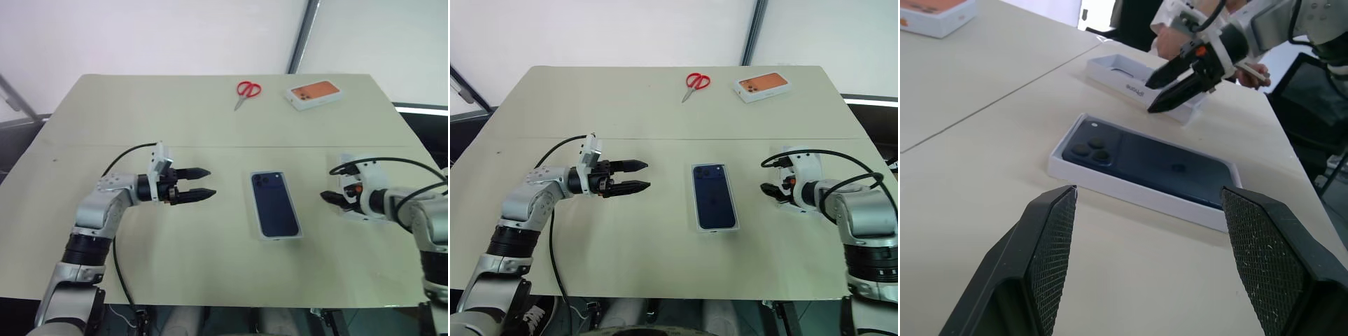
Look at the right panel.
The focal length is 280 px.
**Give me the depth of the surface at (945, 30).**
40.2 cm

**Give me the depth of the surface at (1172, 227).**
22.6 cm

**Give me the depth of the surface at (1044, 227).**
6.9 cm

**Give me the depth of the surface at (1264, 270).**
7.3 cm

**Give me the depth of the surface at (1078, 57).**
49.4 cm

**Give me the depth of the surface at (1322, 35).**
28.5 cm

